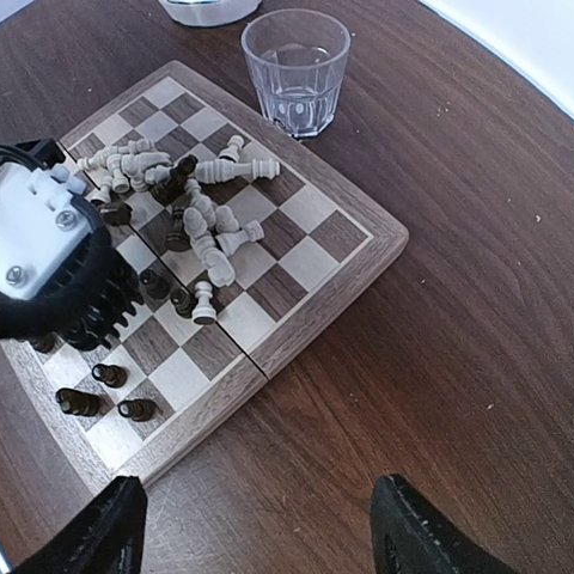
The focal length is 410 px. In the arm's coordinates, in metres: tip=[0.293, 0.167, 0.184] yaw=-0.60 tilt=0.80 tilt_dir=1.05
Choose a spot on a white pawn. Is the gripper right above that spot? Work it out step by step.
White pawn: pixel (203, 313)
Going straight down, the gripper lands at: (278, 464)
Offset right in the picture ≈ -0.043 m
Offset up in the picture ≈ 0.094 m
Picture right, in the arm's axes = (cos(yaw), sin(yaw)) = (cos(-0.60), sin(-0.60)) = (0.825, -0.565)
Picture up, in the arm's axes = (-sin(yaw), cos(yaw)) = (0.565, 0.825)
Move = offset right × picture right + offset up × picture up = -0.043 × (0.825, -0.565) + 0.094 × (0.565, 0.825) = (0.018, 0.102) m
New position = tip + move = (0.293, 0.167) + (0.018, 0.102) = (0.311, 0.269) m
Length of the move = √(0.018² + 0.102²) = 0.104 m
Lined up (within 0.02 m)? 0.104 ≥ 0.02, so no
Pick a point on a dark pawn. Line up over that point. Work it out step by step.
Dark pawn: pixel (140, 409)
Going straight down, the gripper lands at: (278, 464)
Offset right in the picture ≈ -0.082 m
Offset up in the picture ≈ 0.035 m
Picture right, in the arm's axes = (cos(yaw), sin(yaw)) = (cos(-0.60), sin(-0.60)) = (0.825, -0.565)
Picture up, in the arm's axes = (-sin(yaw), cos(yaw)) = (0.565, 0.825)
Move = offset right × picture right + offset up × picture up = -0.082 × (0.825, -0.565) + 0.035 × (0.565, 0.825) = (-0.048, 0.075) m
New position = tip + move = (0.293, 0.167) + (-0.048, 0.075) = (0.245, 0.242) m
Length of the move = √((-0.048)² + 0.075²) = 0.089 m
Lined up already (within 0.02 m)? 0.089 ≥ 0.02, so no
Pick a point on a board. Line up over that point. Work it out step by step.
Board: pixel (331, 239)
Going straight down, the gripper lands at: (278, 464)
Offset right in the picture ≈ 0.043 m
Offset up in the picture ≈ 0.149 m
Picture right, in the arm's axes = (cos(yaw), sin(yaw)) = (cos(-0.60), sin(-0.60)) = (0.825, -0.565)
Picture up, in the arm's axes = (-sin(yaw), cos(yaw)) = (0.565, 0.825)
Move = offset right × picture right + offset up × picture up = 0.043 × (0.825, -0.565) + 0.149 × (0.565, 0.825) = (0.120, 0.099) m
New position = tip + move = (0.293, 0.167) + (0.120, 0.099) = (0.413, 0.266) m
Length of the move = √(0.120² + 0.099²) = 0.156 m
Lined up already (within 0.02 m)? 0.156 ≥ 0.02, so no
